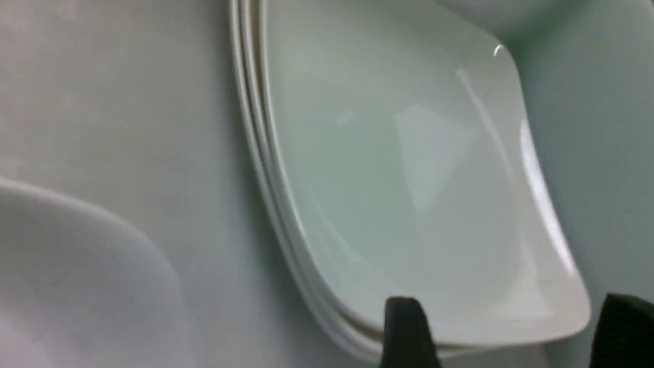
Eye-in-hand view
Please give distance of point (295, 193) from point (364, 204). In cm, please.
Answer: 5.5 cm
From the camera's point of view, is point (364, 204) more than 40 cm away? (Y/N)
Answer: N
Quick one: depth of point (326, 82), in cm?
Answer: 28.2 cm
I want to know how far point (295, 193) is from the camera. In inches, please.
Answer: 8.9 in
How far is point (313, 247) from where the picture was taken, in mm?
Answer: 220 mm
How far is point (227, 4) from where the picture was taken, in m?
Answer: 0.269 m
